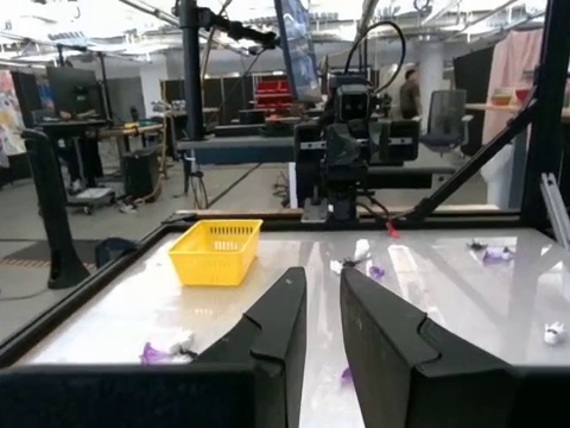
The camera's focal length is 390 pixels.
distance from the point at [226, 194] to the point at [21, 49] (feet)? Roughly is fine. Don't use digits.
Answer:
Eleven feet
Say the depth of the point at [448, 25]. I need it in feet. Roughly is fine. Don't use digits.
Answer:
Fourteen feet
Compute the depth of the point at [320, 385] in camera coordinates. I need it in feet. Roughly is fine. Don't use digits.
Answer:
One foot
Camera-to-point at [391, 281] range (feet)? Roughly is fine. Don't use digits.
Answer:
Two feet
The point at [391, 281] from the point at [93, 85], distance (feet)? Roughly is fine. Don't use digits.
Answer:
Fourteen feet
The point at [21, 49] and the point at [277, 308]: which one is nearer to the camera?
Answer:
The point at [277, 308]
If you stretched a string from the point at [277, 308] straight to the point at [448, 25], how long would it be (feet)? Roughly is fine. Don't use digits.
Answer:
Sixteen feet
